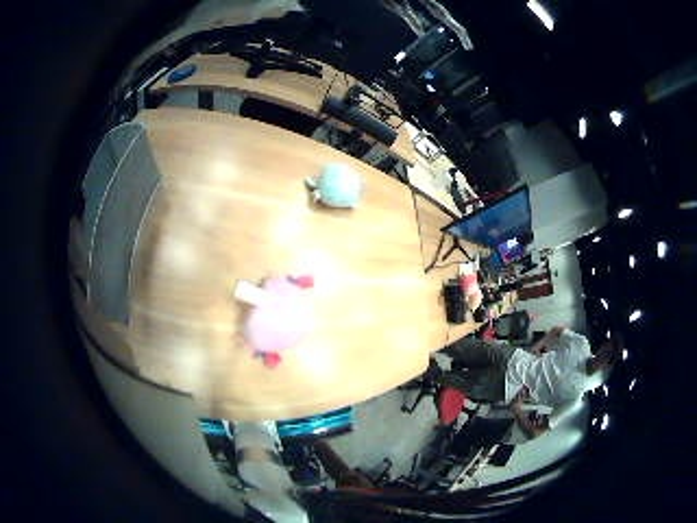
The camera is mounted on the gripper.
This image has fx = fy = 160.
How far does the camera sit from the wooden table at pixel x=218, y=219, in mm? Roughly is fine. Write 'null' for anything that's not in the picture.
268 mm.
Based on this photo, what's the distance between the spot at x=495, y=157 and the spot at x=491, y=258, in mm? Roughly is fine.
1504 mm.
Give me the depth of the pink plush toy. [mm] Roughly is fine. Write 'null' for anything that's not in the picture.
228 mm.
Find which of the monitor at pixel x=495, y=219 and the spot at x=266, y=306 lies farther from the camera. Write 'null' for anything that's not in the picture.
The monitor at pixel x=495, y=219.
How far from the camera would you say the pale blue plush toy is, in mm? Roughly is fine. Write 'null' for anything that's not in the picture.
368 mm.
